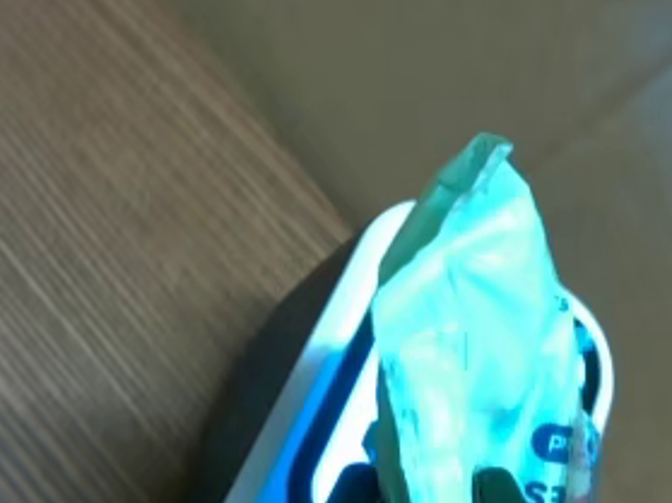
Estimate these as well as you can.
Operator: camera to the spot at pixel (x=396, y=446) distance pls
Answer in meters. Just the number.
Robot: 0.081
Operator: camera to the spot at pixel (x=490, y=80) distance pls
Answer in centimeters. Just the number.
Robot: 26.9
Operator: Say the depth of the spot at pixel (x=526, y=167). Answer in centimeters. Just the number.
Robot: 27.3
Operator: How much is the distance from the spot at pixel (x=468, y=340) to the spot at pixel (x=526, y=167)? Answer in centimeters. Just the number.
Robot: 19.4
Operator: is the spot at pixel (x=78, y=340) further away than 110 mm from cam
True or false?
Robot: True.
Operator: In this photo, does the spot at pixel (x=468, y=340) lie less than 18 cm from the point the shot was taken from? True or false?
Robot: True.
